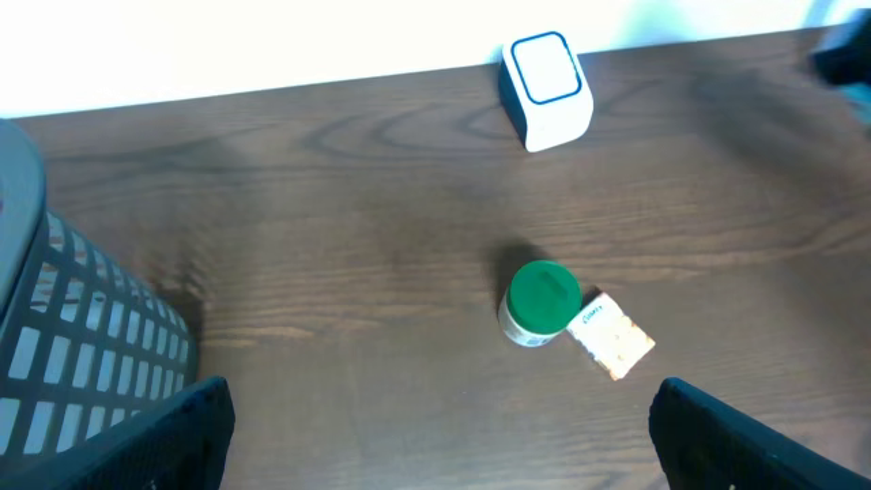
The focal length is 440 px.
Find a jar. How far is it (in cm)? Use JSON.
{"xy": [539, 306], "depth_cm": 40.6}
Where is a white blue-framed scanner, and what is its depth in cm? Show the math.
Pixel: (546, 94)
Opposite edges: (526, 36), (562, 143)
Span in pixels = sqrt((562 - 526)**2 + (143 - 36)**2) = 113 px
Real span ~ 13.6 cm
Distance from the camera = focal length * real span / span in pixels = 440 * 13.6 / 113 = 53.0 cm
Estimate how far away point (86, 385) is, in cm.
27.6
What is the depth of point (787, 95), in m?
0.612
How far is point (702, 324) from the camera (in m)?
0.481
